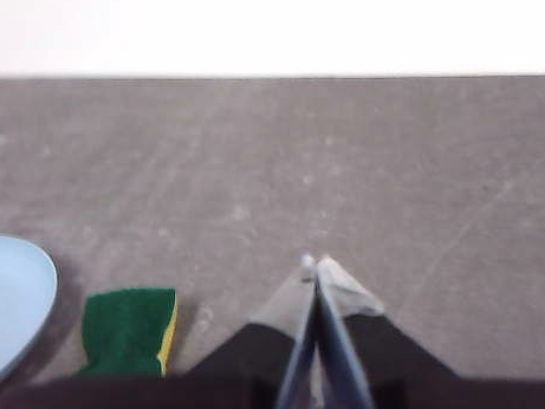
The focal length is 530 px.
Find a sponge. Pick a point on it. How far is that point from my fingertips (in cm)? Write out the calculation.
Where the fingertips would meet: pixel (317, 273), depth ≈ 13.4 cm
Sponge: pixel (128, 323), depth ≈ 38.0 cm
Ahead = object depth - fingertip depth = 38.0 - 13.4 = 24.6 cm
Right of the fingertips ≈ -13.5 cm
Down from the fingertips ≈ 8.2 cm
Total distance = √(ahead² + right² + down²) = √(24.6² + (-13.5)² + 8.2²) = 29.2 cm
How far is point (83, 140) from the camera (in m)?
0.677
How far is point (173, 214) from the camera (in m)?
0.540
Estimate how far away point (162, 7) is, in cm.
78.6
